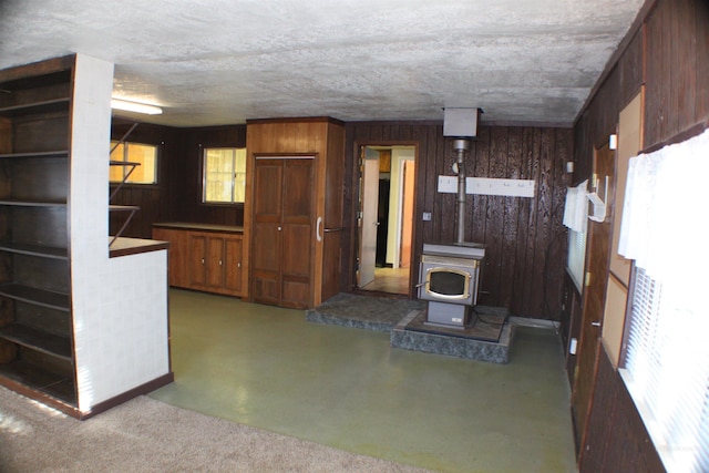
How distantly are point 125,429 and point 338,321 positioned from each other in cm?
269

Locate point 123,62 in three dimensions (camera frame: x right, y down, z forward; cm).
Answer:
(-160, -120, 332)

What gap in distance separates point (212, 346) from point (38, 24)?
2934 millimetres

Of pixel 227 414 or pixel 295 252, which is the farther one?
pixel 295 252

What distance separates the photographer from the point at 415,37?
8.48 feet

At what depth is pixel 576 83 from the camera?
346 centimetres

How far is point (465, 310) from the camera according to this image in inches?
182

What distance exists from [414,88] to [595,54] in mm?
1453

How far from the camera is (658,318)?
1466 mm

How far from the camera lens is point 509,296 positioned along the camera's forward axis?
18.7 feet

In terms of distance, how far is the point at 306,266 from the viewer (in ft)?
19.0

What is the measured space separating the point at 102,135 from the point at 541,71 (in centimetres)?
290

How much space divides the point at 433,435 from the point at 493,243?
3187mm

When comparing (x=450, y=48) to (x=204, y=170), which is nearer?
(x=450, y=48)

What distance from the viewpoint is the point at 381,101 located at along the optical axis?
4.53 m

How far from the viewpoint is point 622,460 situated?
172 cm

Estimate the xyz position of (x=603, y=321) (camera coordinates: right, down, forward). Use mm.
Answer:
(1226, 420, 2365)

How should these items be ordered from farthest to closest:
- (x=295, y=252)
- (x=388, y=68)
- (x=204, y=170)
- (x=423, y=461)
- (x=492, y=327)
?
(x=204, y=170), (x=295, y=252), (x=492, y=327), (x=388, y=68), (x=423, y=461)

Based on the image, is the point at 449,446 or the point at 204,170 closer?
the point at 449,446

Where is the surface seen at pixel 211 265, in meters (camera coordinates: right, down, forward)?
(-1.94, 0.39, 6.48)

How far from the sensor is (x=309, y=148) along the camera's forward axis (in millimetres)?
5664

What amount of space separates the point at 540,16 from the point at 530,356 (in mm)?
3242

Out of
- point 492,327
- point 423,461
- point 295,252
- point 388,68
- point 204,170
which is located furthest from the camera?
point 204,170
